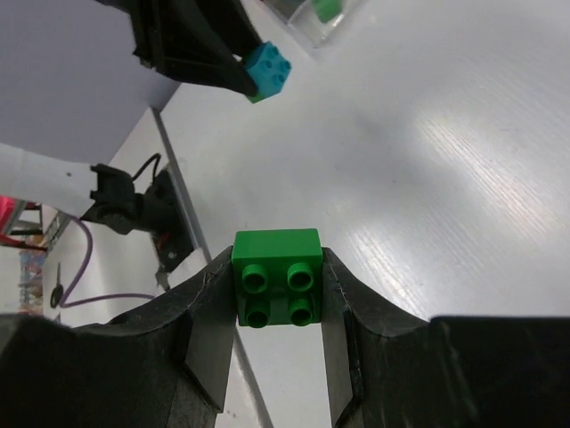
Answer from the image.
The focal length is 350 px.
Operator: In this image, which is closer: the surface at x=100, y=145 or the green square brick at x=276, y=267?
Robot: It looks like the green square brick at x=276, y=267 is nearer.
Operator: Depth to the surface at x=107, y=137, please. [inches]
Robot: Somewhere near 30.9in.
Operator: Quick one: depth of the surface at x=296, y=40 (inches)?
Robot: 20.5in, roughly.
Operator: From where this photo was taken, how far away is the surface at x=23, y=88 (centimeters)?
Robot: Maybe 64.3cm.
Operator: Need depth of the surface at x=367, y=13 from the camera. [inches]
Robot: Maybe 17.5in.
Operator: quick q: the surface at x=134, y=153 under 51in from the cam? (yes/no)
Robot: Yes.
